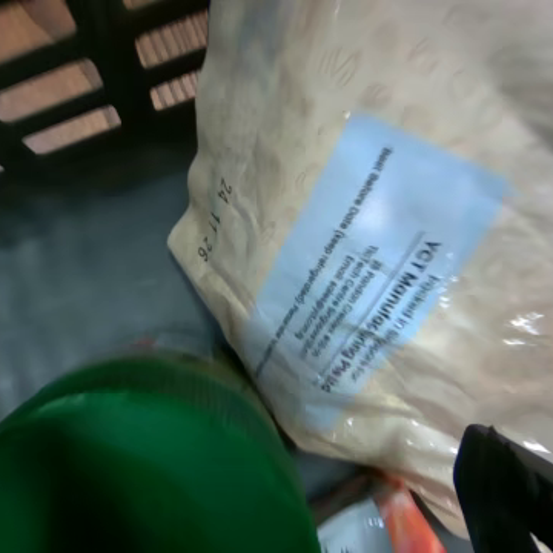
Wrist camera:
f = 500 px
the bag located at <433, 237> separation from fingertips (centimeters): 6.1
